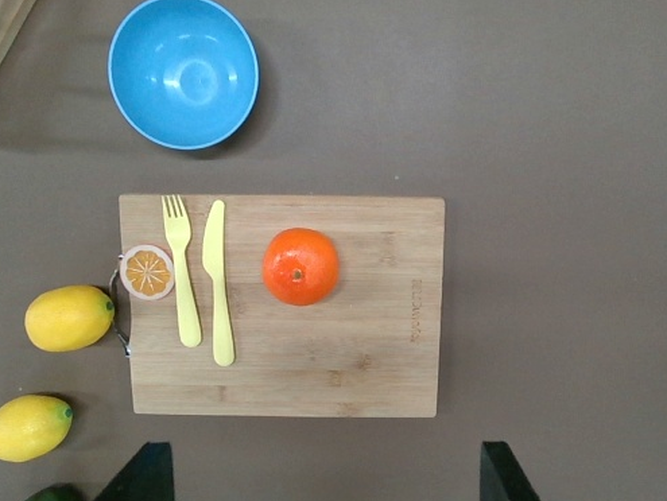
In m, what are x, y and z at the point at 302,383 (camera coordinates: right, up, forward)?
(-0.033, -0.142, 0.558)

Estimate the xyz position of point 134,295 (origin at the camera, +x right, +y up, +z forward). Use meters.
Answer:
(-0.206, -0.047, 0.550)

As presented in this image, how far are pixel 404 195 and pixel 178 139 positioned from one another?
0.227 metres

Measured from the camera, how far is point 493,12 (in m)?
0.504

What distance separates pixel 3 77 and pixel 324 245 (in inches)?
14.27

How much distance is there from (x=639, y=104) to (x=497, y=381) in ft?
1.062

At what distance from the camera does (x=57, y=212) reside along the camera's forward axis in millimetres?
553

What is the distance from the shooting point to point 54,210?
0.553 metres

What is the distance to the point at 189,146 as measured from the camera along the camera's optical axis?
489 mm

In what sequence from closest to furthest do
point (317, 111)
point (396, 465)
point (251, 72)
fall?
point (251, 72) < point (317, 111) < point (396, 465)

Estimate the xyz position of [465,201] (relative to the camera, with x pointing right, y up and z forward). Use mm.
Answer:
(137, 51, 533)

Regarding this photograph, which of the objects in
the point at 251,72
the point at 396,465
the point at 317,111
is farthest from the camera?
the point at 396,465

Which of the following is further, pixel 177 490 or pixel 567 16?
pixel 177 490

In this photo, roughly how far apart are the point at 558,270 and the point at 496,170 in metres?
0.126

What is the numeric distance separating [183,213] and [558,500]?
0.524m

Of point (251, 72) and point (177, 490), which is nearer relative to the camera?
point (251, 72)

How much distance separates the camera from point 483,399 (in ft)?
1.857

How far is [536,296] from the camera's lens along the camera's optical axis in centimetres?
54.6

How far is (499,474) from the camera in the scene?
12.6 centimetres

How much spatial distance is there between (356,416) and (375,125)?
307mm

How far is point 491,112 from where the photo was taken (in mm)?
518

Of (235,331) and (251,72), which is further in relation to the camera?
(235,331)

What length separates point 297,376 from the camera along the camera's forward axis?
0.557 m
